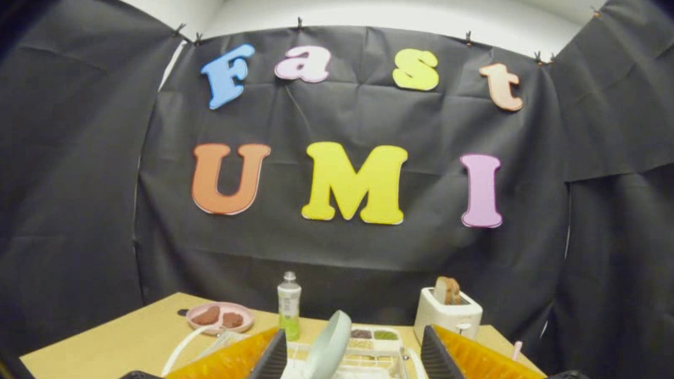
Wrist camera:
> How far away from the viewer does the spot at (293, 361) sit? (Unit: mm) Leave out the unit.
483
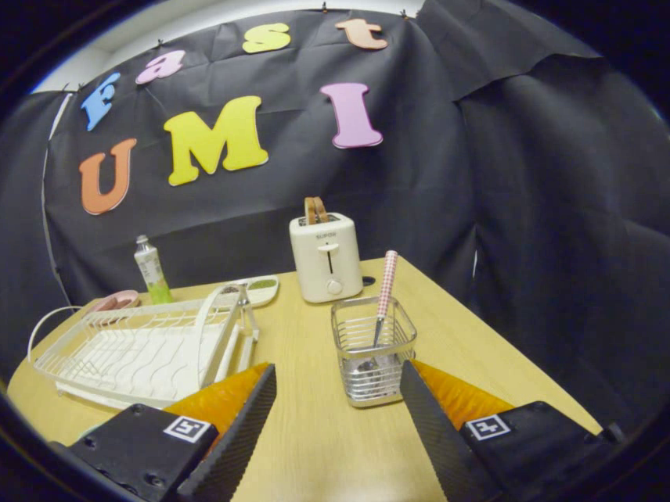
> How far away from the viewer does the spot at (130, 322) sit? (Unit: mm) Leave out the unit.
447
